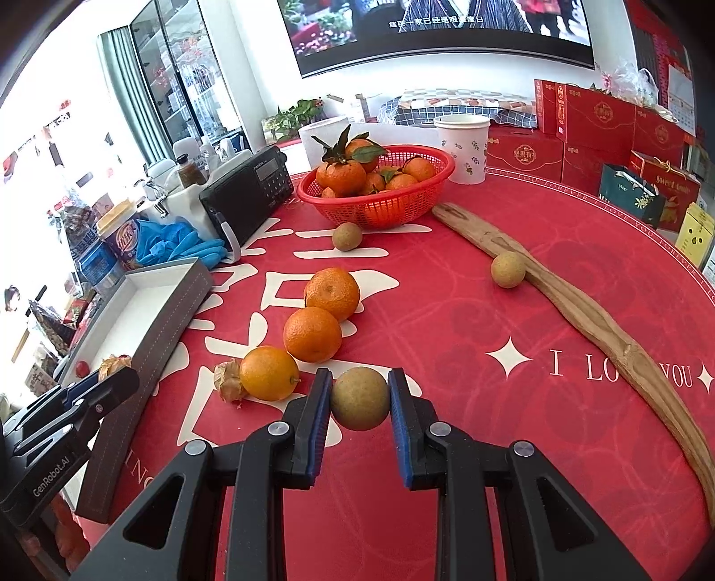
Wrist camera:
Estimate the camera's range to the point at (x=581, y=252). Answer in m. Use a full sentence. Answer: The range from the camera to the point at (x=581, y=252) is 0.187 meters.
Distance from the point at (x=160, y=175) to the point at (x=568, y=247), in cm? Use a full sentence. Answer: The distance of the point at (x=568, y=247) from the point at (x=160, y=175) is about 48.6 centimeters.
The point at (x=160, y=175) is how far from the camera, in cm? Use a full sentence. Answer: In camera coordinates, the point at (x=160, y=175) has a depth of 27.4 centimeters.
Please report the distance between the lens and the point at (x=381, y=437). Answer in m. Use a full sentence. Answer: From the lens, the point at (x=381, y=437) is about 0.135 meters away.
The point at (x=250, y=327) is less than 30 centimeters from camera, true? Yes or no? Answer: Yes.
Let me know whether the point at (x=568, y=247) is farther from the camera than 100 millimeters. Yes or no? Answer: Yes.
